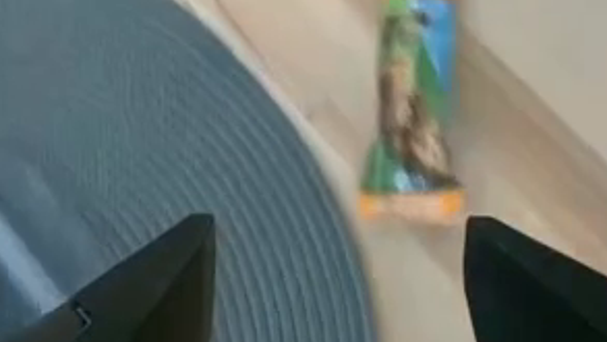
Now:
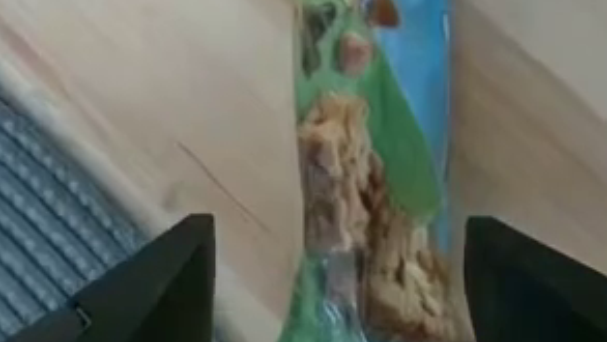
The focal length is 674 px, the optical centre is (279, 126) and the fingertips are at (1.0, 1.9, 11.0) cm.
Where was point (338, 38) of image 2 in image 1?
[401, 28]
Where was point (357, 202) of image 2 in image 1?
[406, 103]
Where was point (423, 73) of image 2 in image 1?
[440, 48]
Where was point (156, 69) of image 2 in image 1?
[306, 42]
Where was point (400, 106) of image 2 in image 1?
[428, 62]
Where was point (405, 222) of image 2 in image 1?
[428, 118]
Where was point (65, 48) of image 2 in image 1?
[261, 32]
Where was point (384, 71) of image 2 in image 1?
[422, 45]
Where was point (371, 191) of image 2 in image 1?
[414, 99]
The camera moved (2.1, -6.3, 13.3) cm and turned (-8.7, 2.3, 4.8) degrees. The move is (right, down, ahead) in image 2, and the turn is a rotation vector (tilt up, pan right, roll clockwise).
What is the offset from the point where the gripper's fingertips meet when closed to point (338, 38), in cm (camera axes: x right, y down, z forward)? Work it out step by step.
In image 1: (401, 28)
Lens distortion: small
With the camera's turn undone = (401, 28) rotated by (8.7, -2.3, -4.8) degrees = (364, -88)
Parallax in y = -88 − 38 = -126 px
Pixels from centre = -88 − 126 = -214 px
Depth = (focal length × move down − pixels from centre × move ahead) / parallax = (674 × (-6.3) − (-214) × 13.3) / (-126) = (-4246.2 − (-2846.2)) / (-126) = -1400 / (-126) = 11.1 cm
Right of the camera = (x − centre x) × depth / focal length = (338 − 279) × 11.1 / 674 = 1.0 cm
Down from the camera = (y − centre y) × depth / focal length = (38 − 126) × 11.1 / 674 = -1.4 cm
Offset = (right, down, depth) − fingertips = (1.0, -1.4, 11.1) − (1.0, 1.9, 11.0) = (0.0, -3.3, 0.1) cm
Would the fingertips close on that exact spot? no
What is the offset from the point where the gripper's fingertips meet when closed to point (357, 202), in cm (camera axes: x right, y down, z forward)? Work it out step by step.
In image 1: (406, 103)
Lens distortion: small
With the camera's turn undone = (406, 103) rotated by (8.7, -2.3, -4.8) degrees = (373, -10)
Parallax in y = -10 − 202 = -212 px
Pixels from centre = -10 − 126 = -136 px
Depth = (focal length × move down − pixels from centre × move ahead) / parallax = (674 × (-6.3) − (-136) × 13.3) / (-212) = (-4246.2 − (-1808.8)) / (-212) = -2437.4 / (-212) = 11.5 cm
Right of the camera = (x − centre x) × depth / focal length = (357 − 279) × 11.5 / 674 = 1.3 cm
Down from the camera = (y − centre y) × depth / focal length = (202 − 126) × 11.5 / 674 = 1.3 cm
Offset = (right, down, depth) − fingertips = (1.3, 1.3, 11.5) − (1.0, 1.9, 11.0) = (0.3, -0.6, 0.5) cm
Would the fingertips close on that exact spot? maybe
